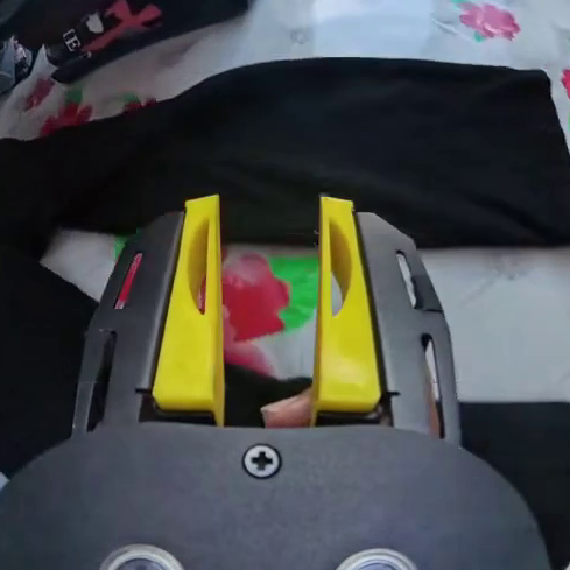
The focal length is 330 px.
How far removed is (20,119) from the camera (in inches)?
19.83

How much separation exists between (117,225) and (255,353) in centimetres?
23.6

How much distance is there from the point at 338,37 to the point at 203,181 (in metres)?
0.277

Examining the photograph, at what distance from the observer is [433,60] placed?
12.92 inches

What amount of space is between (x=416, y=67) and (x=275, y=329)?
35.0 cm

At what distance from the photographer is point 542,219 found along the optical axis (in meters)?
0.275

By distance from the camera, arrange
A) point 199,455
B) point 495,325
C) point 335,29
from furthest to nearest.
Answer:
1. point 335,29
2. point 495,325
3. point 199,455

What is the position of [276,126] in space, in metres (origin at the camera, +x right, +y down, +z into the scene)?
(-0.007, -0.182, 0.350)

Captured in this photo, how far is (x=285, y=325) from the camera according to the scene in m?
0.321

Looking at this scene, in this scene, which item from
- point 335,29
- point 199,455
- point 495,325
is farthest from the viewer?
point 335,29

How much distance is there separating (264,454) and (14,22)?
0.634m

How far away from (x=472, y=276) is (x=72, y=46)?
2.261 feet

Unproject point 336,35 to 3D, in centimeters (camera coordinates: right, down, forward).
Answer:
(8.1, -33.6, 36.3)

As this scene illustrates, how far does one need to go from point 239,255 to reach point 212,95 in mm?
210

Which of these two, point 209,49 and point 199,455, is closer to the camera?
point 199,455

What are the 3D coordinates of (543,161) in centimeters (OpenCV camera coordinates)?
(29.2, -11.6, 28.4)

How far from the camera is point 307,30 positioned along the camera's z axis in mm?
373

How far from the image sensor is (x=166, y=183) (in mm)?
366

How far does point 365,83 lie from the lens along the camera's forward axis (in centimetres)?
33.6

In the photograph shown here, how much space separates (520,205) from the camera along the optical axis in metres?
0.283

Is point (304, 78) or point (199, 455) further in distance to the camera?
point (304, 78)

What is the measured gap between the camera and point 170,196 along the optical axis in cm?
36.3
